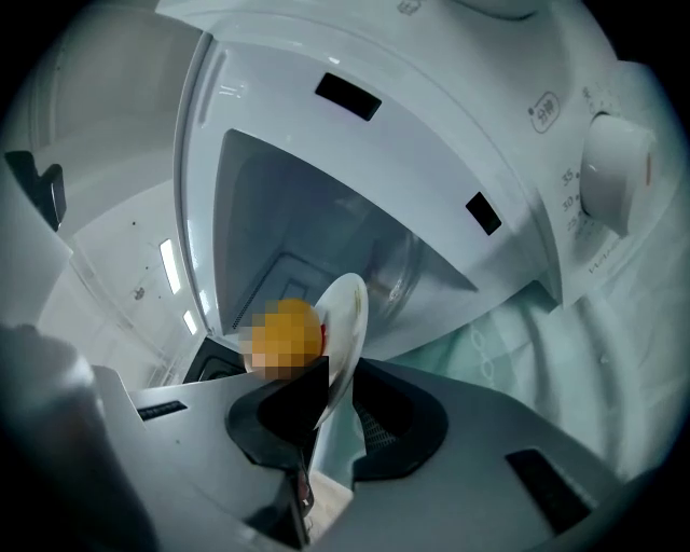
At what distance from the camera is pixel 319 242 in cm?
39.9

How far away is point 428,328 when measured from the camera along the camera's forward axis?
0.137m

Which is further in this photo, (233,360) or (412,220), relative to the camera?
(233,360)

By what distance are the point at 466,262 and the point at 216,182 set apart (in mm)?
147

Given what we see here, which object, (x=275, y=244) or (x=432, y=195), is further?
(x=275, y=244)

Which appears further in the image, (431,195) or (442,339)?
(442,339)

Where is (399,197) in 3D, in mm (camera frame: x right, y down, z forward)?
(25, -35, 65)

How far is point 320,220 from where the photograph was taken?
36.1 centimetres

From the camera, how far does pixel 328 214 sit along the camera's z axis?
13.74 inches

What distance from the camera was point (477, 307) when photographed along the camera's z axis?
0.352 feet

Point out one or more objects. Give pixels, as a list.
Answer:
- plate [348,314]
- control knob [617,174]

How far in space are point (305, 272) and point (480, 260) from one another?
1.277ft

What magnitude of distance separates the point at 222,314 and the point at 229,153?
0.617 feet

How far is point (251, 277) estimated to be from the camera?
293mm

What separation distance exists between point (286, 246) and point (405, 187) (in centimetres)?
38.7

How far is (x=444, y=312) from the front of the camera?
0.399ft

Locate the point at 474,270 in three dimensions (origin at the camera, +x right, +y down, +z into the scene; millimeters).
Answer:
(81, -4, 83)

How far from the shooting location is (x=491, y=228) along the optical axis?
64 mm
